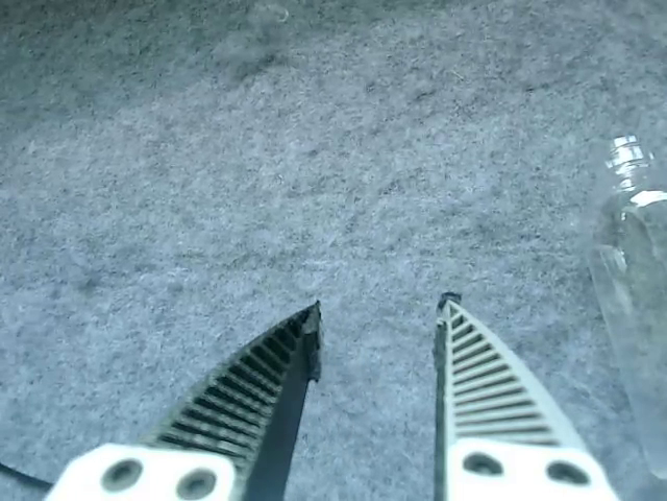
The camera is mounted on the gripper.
From the lens, point <559, 430> is about 8 centimetres away.
The vector from point <423, 341> to point <331, 242> has a length of 6 centimetres.
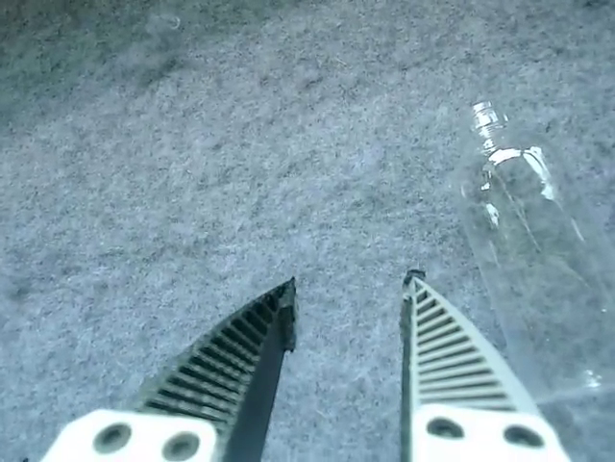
From the lens, point <278, 115> is about 22 centimetres away.
The vector from point <389, 58> to point <415, 179> has a length of 7 centimetres.
